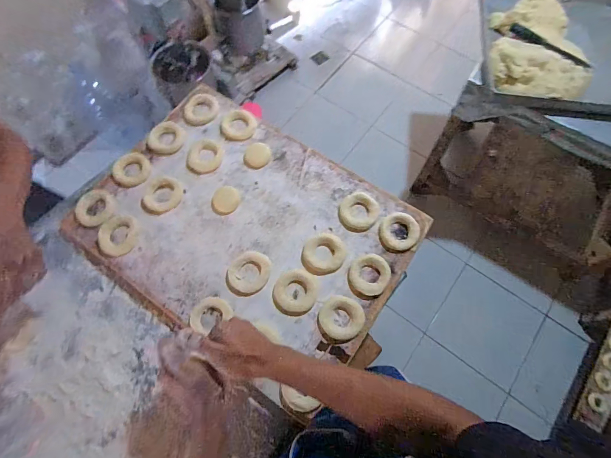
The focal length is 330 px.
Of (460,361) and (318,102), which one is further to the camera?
(318,102)

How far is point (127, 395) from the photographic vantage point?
0.557 metres

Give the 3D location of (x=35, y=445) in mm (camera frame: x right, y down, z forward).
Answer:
(-441, 354, 539)

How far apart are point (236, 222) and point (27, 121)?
4.750ft

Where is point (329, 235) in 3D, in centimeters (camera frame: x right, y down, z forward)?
(4.5, 1.2, 60.5)

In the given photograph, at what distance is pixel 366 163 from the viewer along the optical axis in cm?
175.8

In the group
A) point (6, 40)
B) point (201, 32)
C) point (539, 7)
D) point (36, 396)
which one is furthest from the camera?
point (201, 32)

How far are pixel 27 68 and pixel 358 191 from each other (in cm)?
158.3

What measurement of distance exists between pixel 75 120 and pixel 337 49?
1525 mm

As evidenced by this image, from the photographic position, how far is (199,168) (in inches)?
26.65

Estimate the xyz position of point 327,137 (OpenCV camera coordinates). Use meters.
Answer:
(0.120, -0.494, 1.768)

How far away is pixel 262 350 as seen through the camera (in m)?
0.435

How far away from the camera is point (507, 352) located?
4.532ft

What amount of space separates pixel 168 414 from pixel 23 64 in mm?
1590

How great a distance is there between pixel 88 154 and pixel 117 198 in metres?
1.364

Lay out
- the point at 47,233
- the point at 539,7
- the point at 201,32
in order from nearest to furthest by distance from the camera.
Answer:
1. the point at 47,233
2. the point at 539,7
3. the point at 201,32

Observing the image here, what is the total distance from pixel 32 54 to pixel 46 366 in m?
1.438

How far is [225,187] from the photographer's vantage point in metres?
0.661

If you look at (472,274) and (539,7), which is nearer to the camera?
(539,7)

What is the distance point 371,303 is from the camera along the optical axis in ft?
1.881

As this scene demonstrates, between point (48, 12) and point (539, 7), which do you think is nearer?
point (539, 7)

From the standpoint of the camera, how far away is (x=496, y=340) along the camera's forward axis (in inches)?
56.59

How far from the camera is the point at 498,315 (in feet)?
4.741
